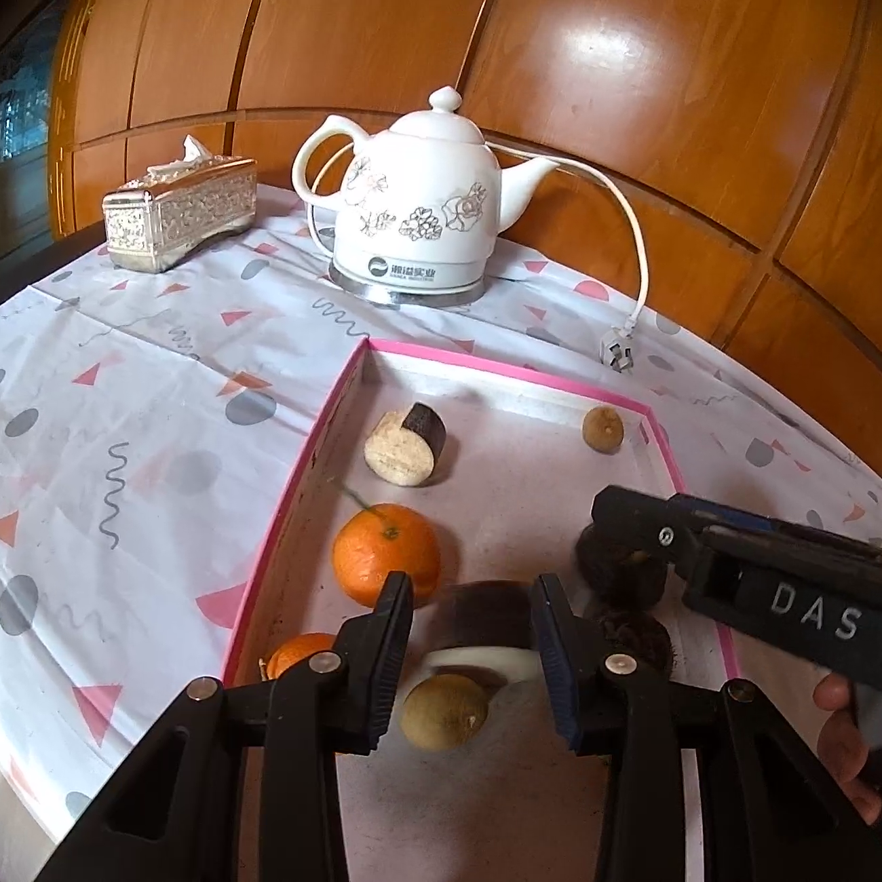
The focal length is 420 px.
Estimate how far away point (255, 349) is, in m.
0.245
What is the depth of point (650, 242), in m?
0.377
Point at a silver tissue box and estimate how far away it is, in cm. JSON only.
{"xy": [178, 207], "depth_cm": 27.9}
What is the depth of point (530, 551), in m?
0.189
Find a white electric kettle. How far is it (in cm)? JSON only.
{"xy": [426, 210], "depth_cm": 27.2}
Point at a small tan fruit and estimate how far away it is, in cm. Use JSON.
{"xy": [602, 427], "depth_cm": 24.0}
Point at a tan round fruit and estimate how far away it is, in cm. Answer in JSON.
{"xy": [445, 710], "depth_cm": 11.1}
